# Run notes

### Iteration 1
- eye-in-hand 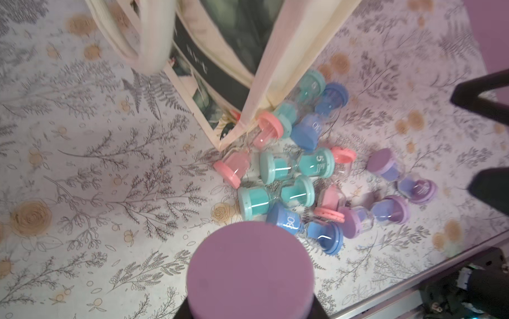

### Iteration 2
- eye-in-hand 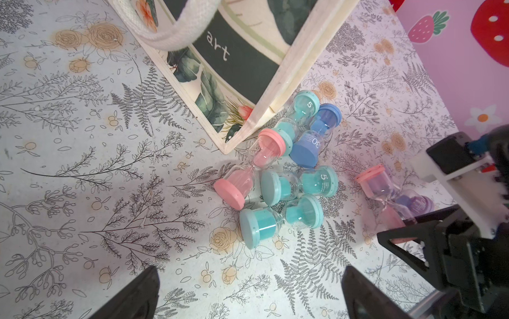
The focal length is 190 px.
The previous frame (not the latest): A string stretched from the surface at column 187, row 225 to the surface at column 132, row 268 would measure 3.1 inches.
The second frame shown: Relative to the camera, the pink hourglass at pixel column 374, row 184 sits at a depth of 11.5 inches.
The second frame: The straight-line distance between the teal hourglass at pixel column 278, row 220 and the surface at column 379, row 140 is 11.2 inches.
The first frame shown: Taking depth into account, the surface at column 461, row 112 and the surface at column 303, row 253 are 21.1 inches apart.
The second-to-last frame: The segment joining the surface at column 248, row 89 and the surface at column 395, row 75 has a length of 13.8 inches.
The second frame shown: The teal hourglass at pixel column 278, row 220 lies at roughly 8.7 inches from the camera.
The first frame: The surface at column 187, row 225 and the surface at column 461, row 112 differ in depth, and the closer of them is the surface at column 187, row 225.
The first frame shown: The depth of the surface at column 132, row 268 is 8.9 inches.
